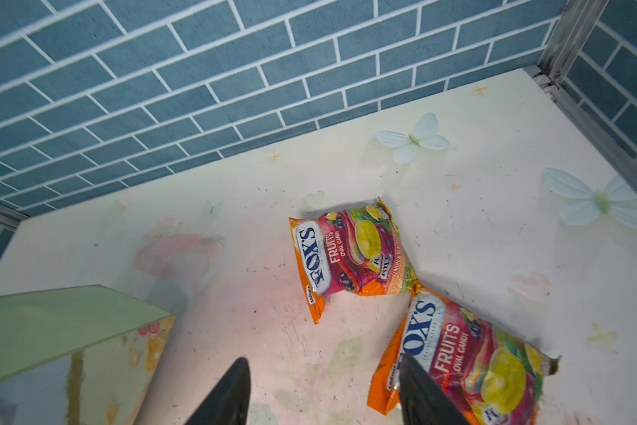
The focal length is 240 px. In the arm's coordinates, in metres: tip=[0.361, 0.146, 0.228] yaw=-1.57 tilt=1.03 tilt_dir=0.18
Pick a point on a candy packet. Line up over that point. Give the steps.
Candy packet: pixel (468, 361)
Where the gripper would land: (371, 379)
Offset right in the image ≈ 0.088 m
Offset up in the image ≈ 0.011 m
Image right, in the arm's axes = (cos(yaw), sin(yaw)) = (cos(-1.57), sin(-1.57)) = (0.001, -1.000)
Image up, in the arm's axes = (-sin(yaw), cos(yaw)) = (1.000, 0.001)
Move = offset right × image right + offset up × image up = 0.088 × (0.001, -1.000) + 0.011 × (1.000, 0.001) = (0.011, -0.088) m
Target = tip + move = (0.361, 0.146) + (0.011, -0.088) = (0.372, 0.058) m
Distance to move = √(0.011² + (-0.088)²) = 0.089 m
Already lined up (within 0.02 m)? 0.089 ≥ 0.02, so no
